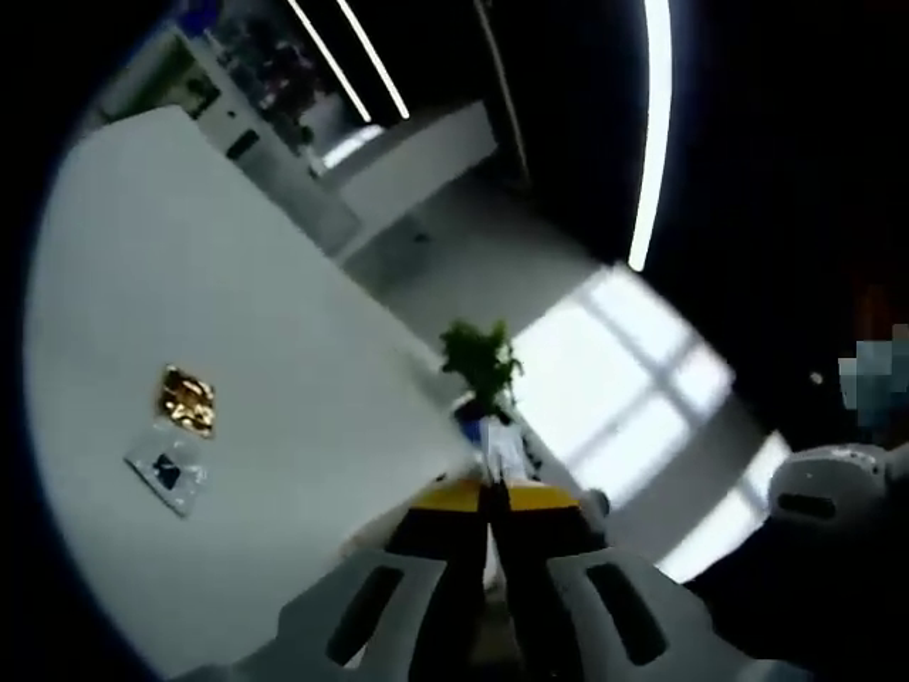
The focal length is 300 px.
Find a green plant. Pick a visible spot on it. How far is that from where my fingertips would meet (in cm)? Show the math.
Where the fingertips would meet: pixel (478, 466), depth ≈ 12.4 cm
Green plant: pixel (480, 355), depth ≈ 114.3 cm
Ahead = object depth - fingertip depth = 114.3 - 12.4 = 101.9 cm
Right of the fingertips ≈ -1.2 cm
Down from the fingertips ≈ -2.7 cm
Total distance = sqrt(ahead^2 + right^2 + down^2) = sqrt(101.9^2 + (-1.2)^2 + (-2.7)^2) = 101.9 cm
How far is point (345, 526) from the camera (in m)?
0.256
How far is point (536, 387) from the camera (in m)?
2.458
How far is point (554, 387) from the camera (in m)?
2.429
